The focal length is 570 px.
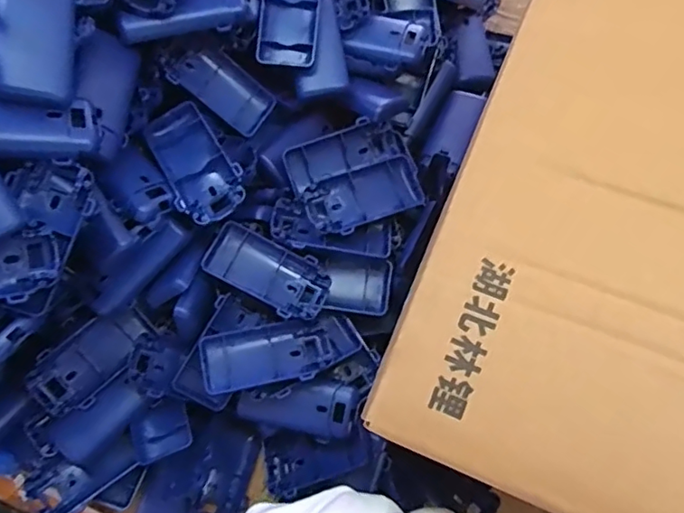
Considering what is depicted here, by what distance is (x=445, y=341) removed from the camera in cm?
28.2

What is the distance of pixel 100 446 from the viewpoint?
429mm

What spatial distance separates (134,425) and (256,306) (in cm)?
13.1

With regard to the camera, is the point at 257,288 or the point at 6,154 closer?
the point at 6,154

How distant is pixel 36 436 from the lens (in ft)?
1.42

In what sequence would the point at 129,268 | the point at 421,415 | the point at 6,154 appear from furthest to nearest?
1. the point at 129,268
2. the point at 6,154
3. the point at 421,415

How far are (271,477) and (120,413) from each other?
133 millimetres

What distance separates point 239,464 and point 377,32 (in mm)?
381

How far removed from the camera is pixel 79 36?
35.5 cm

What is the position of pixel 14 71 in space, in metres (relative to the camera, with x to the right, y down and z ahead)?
(-0.188, -0.106, 0.323)

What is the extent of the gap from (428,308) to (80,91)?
0.916 ft

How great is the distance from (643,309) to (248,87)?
0.34 meters

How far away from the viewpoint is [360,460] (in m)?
0.43

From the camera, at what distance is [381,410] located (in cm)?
27.7

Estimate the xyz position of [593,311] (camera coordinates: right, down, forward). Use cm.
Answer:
(12.3, 2.7, 27.7)

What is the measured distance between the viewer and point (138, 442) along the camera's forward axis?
43.7cm

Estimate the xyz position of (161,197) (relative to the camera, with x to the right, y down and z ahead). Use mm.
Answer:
(-130, -42, 405)

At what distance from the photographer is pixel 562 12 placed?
1.038 feet

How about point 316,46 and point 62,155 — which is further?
point 316,46

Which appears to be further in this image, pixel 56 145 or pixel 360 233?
pixel 360 233

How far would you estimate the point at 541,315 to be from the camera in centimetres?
27.9

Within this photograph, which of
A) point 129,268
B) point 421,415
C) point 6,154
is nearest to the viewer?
point 421,415

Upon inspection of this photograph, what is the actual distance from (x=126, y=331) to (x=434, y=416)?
28.2 cm
